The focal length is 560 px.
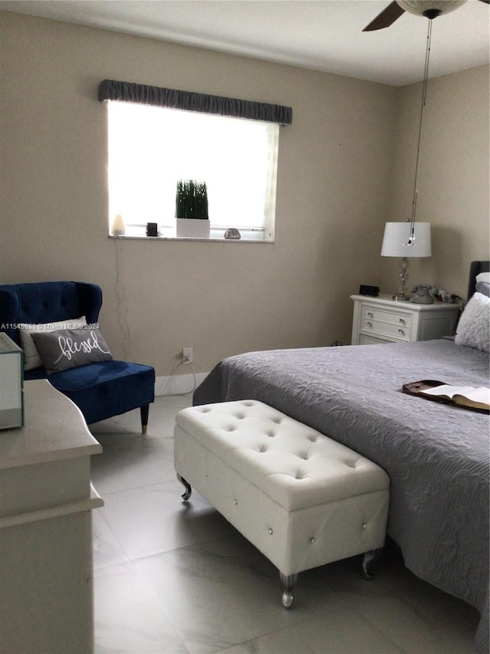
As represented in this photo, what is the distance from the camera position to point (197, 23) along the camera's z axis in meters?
3.33

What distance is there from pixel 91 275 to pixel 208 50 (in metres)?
1.73

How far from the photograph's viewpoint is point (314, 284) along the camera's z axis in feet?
15.0

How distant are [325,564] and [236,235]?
8.73 ft

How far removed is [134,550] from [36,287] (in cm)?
175

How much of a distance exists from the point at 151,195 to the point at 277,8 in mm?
1432

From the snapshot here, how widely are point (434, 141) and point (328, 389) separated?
2.88 metres

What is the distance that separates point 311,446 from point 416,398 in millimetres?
487

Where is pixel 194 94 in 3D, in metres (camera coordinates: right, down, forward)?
(-0.34, -1.56, 3.76)

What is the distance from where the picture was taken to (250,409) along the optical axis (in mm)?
2414

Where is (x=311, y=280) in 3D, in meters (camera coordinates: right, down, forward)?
(0.54, -0.38, 4.55)

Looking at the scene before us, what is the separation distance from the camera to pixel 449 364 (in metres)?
2.82

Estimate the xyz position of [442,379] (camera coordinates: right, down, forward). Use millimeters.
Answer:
(896, 236, 2531)

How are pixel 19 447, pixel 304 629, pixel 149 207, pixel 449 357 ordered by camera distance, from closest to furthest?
1. pixel 19 447
2. pixel 304 629
3. pixel 449 357
4. pixel 149 207

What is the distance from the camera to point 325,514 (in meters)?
1.78

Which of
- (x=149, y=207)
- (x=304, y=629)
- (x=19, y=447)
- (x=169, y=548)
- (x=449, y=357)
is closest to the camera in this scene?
(x=19, y=447)

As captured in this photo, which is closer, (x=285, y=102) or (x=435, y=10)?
(x=435, y=10)

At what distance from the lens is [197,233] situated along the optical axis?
395 cm

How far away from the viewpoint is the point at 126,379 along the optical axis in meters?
3.06

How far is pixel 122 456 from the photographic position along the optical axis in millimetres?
2973

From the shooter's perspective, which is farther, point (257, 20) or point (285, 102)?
point (285, 102)

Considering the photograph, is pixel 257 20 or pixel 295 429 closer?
pixel 295 429

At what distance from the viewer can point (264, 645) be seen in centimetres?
165
